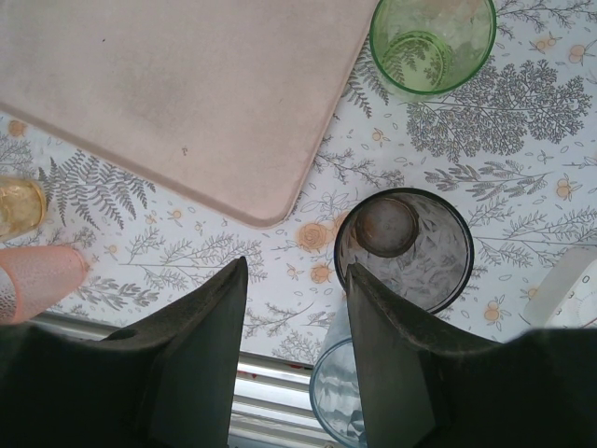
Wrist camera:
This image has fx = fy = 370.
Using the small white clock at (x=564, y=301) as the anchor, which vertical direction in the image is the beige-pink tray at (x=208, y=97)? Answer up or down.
up
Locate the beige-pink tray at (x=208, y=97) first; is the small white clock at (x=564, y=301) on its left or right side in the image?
right
